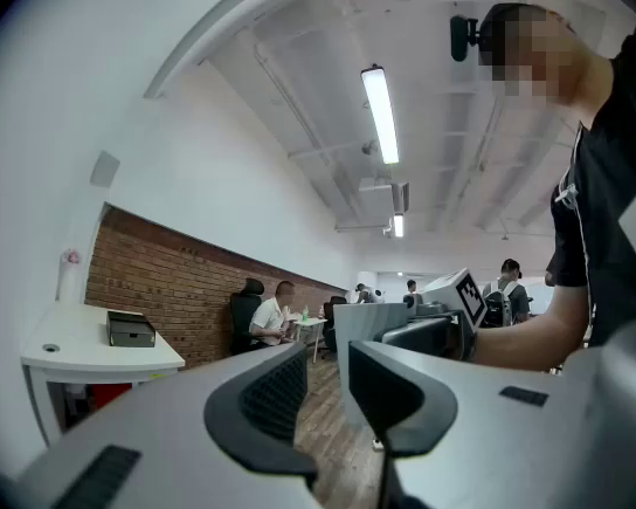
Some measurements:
Report the depth value at the spot at <219, 118>.
Answer:
4.5 ft
Report the depth value at the spot at <283, 178>.
Answer:
7.7 ft
Report the depth value at the spot at <483, 246>.
Answer:
12.3 ft
Report the depth value at the spot at <413, 265>.
Answer:
14.9 ft
Report the depth value at the spot at <305, 290>.
Answer:
10.6 ft
